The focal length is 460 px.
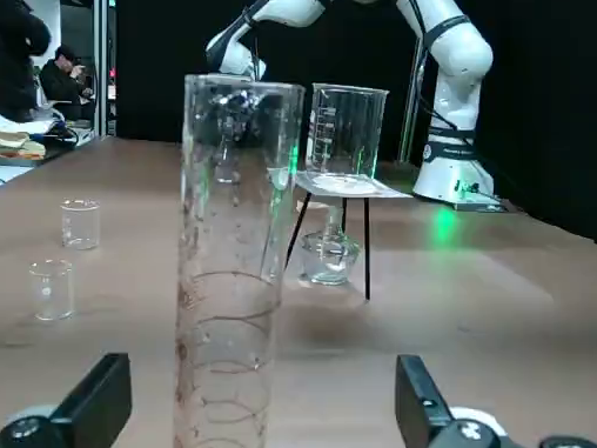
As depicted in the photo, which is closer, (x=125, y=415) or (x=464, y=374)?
(x=125, y=415)

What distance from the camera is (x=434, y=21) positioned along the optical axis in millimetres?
1022

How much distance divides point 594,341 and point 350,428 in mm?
341

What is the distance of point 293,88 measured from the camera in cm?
11.7

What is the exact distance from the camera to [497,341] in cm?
49.6

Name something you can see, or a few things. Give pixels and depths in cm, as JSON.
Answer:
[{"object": "graduated cylinder", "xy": [236, 279], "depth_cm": 12.6}]

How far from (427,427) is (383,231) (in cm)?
76.1

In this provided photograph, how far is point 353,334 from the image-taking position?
1.568 ft

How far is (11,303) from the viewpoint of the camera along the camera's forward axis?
455 mm

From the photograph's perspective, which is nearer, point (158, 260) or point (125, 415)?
point (125, 415)

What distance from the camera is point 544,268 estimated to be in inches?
29.36

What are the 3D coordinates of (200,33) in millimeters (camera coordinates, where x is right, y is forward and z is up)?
(-337, 1540, 654)

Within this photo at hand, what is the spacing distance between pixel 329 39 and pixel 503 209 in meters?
0.88

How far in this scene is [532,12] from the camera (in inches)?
44.90

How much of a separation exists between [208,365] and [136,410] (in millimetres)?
241

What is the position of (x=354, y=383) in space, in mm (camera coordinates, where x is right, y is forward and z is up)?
(48, 396, -138)

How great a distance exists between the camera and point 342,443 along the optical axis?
0.33 m
